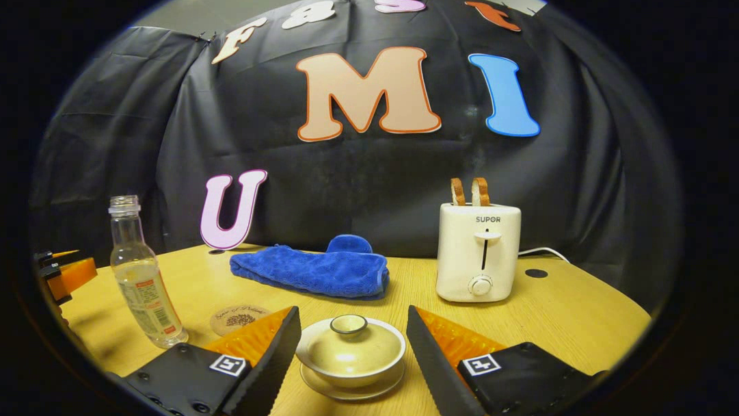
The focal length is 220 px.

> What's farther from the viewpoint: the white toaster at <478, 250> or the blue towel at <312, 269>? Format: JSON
{"estimate": "blue towel"}
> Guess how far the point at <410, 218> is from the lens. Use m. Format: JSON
{"estimate_m": 0.554}
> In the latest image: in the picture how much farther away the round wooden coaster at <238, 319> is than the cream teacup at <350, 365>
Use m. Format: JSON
{"estimate_m": 0.114}
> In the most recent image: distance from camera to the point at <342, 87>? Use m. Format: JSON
{"estimate_m": 0.491}
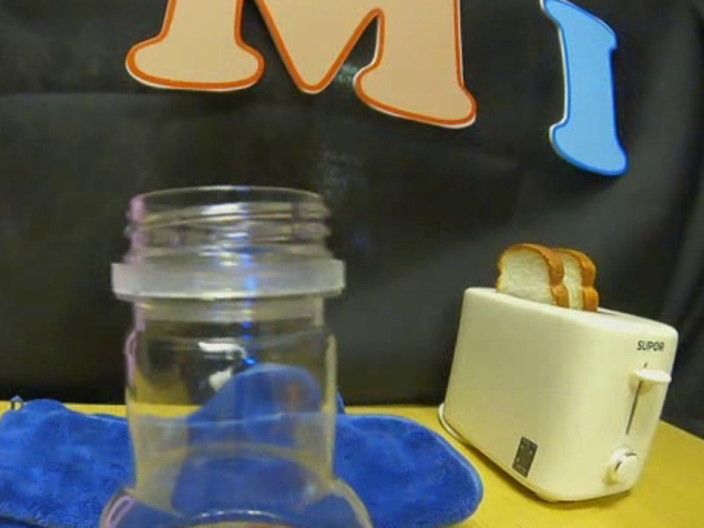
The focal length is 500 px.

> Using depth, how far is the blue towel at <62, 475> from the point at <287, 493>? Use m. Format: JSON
{"estimate_m": 0.241}
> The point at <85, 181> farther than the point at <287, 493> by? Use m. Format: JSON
{"estimate_m": 0.332}
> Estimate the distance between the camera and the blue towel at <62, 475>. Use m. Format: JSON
{"estimate_m": 0.231}
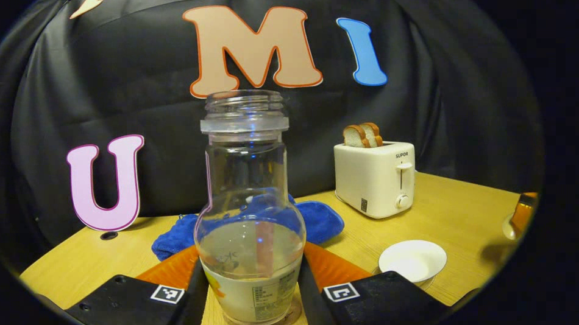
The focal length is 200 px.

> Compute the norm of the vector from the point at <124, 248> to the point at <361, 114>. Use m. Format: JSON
{"estimate_m": 0.798}
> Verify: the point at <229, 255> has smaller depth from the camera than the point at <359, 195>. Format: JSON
{"estimate": true}
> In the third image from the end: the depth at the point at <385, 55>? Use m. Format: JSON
{"estimate_m": 0.460}
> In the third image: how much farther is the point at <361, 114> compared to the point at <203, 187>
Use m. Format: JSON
{"estimate_m": 0.104}
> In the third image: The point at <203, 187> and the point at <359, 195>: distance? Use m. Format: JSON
{"estimate_m": 0.413}
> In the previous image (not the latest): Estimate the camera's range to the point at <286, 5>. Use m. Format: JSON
{"estimate_m": 0.426}
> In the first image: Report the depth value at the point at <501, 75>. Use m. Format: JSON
{"estimate_m": 0.414}
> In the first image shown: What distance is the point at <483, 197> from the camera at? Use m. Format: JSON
{"estimate_m": 0.359}
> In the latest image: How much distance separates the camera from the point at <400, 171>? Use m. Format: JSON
{"estimate_m": 0.379}
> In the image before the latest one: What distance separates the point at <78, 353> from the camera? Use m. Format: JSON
{"estimate_m": 0.432}
